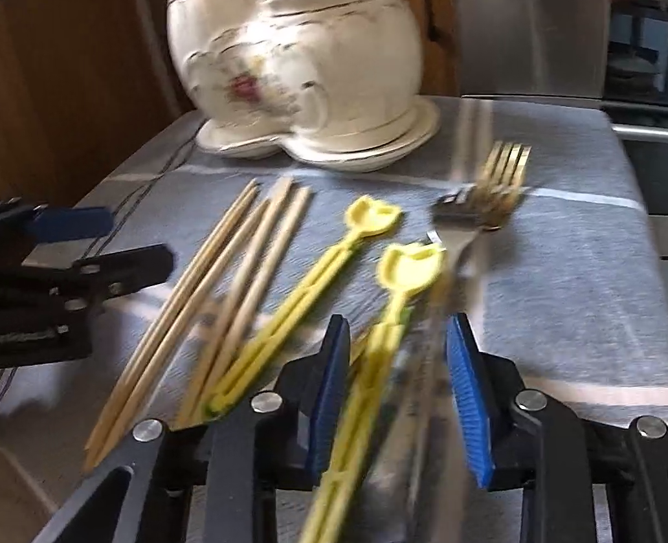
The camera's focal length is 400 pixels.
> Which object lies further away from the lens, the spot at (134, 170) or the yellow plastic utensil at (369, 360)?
The spot at (134, 170) is the more distant one.
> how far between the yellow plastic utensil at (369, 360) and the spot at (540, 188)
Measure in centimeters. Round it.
The distance is about 14 centimeters.
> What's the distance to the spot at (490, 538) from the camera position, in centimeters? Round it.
The depth is 9 centimeters.
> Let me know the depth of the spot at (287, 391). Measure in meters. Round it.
Its depth is about 0.09 meters.
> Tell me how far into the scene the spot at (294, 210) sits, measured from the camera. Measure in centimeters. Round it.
Somewhere near 22 centimeters.
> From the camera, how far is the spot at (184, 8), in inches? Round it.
Looks like 8 inches.
